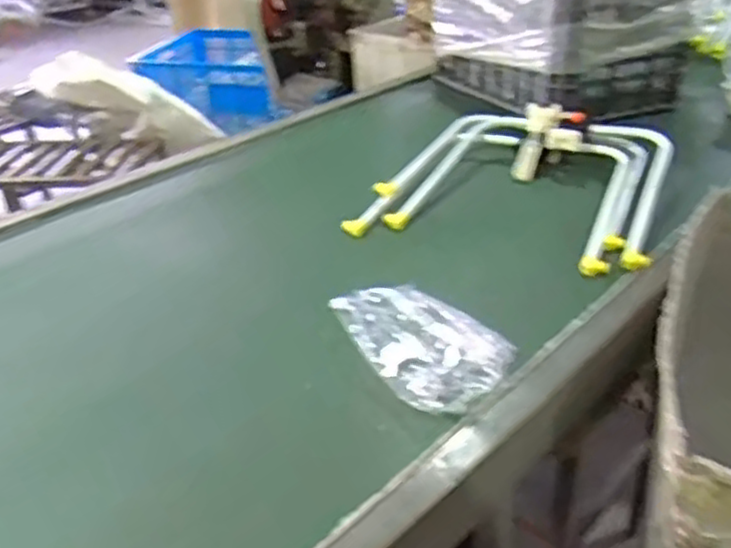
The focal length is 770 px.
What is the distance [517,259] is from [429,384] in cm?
73.5

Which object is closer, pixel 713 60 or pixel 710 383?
pixel 710 383

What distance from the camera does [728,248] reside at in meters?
1.352

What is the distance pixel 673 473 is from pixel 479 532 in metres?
0.369

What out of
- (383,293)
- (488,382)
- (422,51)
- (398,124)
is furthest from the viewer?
(422,51)

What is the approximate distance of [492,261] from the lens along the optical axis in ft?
5.484

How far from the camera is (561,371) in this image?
43.28 inches

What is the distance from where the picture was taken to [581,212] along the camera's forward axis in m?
1.619

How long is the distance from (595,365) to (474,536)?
0.308 m

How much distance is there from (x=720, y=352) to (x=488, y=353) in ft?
2.414

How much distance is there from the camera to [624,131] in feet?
5.332

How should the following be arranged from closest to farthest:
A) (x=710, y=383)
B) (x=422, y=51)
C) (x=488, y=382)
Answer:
(x=488, y=382)
(x=710, y=383)
(x=422, y=51)

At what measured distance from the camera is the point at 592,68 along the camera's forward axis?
1887 millimetres

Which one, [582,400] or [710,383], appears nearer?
[582,400]

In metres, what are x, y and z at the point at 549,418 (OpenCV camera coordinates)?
(0.267, 0.209, 1.103)

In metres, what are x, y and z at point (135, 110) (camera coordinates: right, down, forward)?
(-0.816, -0.581, 2.753)

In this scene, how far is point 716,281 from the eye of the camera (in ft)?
4.669

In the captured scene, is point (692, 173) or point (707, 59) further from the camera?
point (707, 59)

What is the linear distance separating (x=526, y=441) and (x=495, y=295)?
618 millimetres

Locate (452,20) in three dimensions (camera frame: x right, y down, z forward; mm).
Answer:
(249, -721, 2174)

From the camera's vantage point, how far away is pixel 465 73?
2.235 metres

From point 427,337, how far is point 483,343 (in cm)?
7.8

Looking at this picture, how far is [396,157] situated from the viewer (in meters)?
2.201
